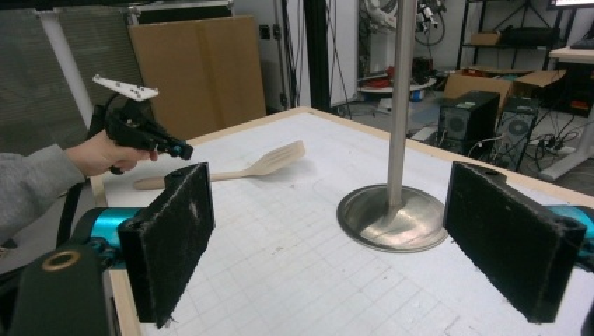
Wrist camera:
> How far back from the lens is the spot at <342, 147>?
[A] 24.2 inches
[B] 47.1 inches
[A]
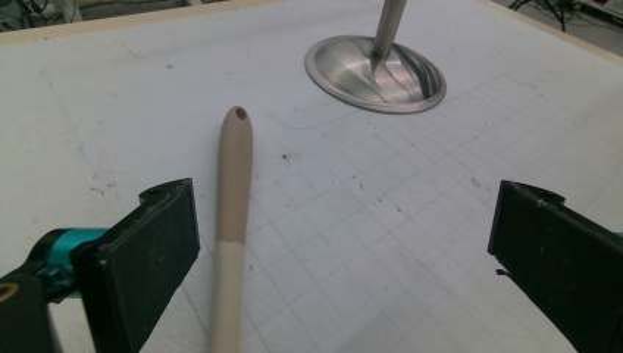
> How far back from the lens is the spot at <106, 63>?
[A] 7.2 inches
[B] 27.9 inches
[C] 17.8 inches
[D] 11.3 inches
[D]
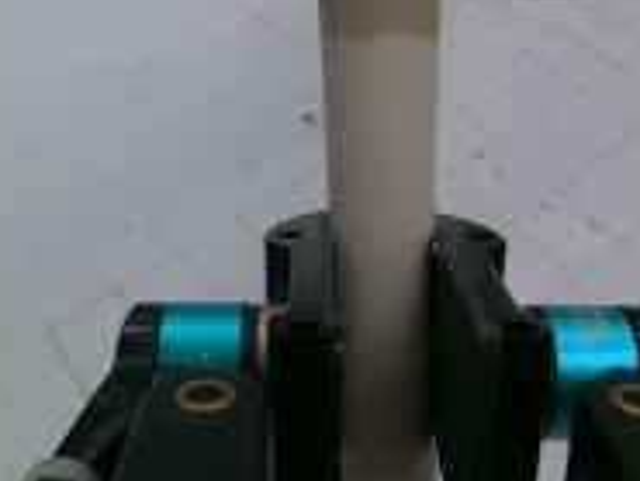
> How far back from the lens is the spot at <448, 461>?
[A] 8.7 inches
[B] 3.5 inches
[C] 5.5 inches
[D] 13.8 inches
[B]
